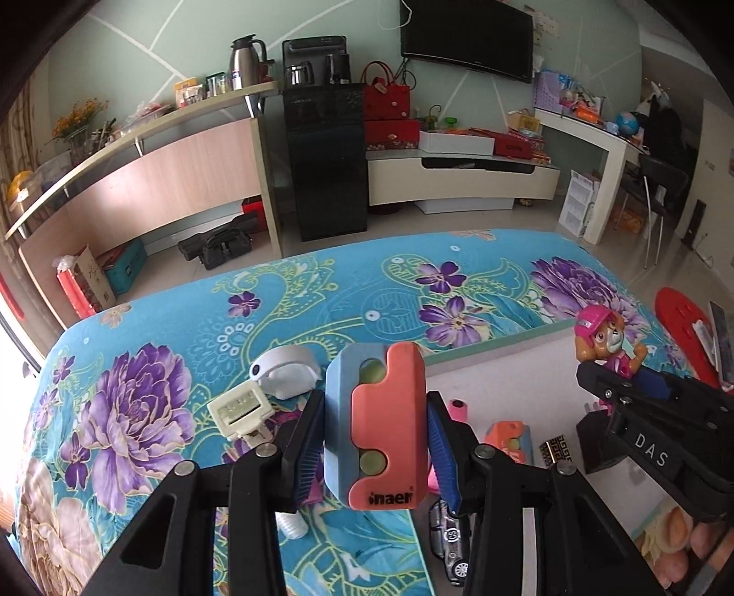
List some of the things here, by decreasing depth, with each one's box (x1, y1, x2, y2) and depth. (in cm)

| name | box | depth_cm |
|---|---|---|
| red handbag | [360, 61, 410, 121] | 105.1 |
| white tray | [414, 326, 666, 596] | 23.9 |
| black toy car | [429, 499, 471, 586] | 13.4 |

